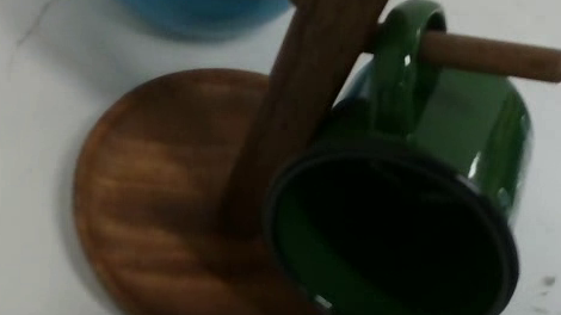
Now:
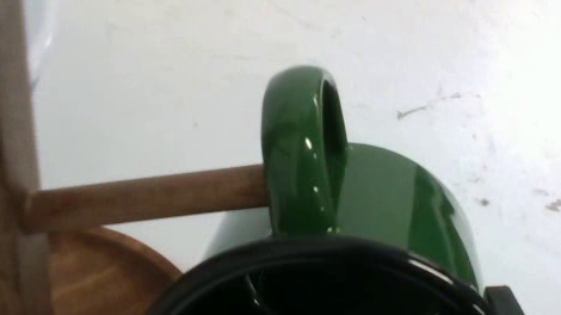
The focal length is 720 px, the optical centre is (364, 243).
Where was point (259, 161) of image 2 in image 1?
hidden
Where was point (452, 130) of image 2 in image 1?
out of view
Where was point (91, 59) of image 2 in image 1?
out of view
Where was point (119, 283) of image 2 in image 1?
hidden
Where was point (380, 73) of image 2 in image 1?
out of view
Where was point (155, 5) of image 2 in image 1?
out of view
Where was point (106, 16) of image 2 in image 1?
out of view
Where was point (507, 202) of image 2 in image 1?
out of view
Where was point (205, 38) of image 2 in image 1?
out of view
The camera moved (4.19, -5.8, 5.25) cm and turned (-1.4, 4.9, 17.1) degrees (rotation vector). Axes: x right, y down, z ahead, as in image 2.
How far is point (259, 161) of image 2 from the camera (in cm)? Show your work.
Match in image 1: hidden, so can't triangulate
Estimated depth ≈ 36.5 cm
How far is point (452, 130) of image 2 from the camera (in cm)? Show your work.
Match in image 1: out of view, so can't triangulate
Estimated depth ≈ 42.4 cm
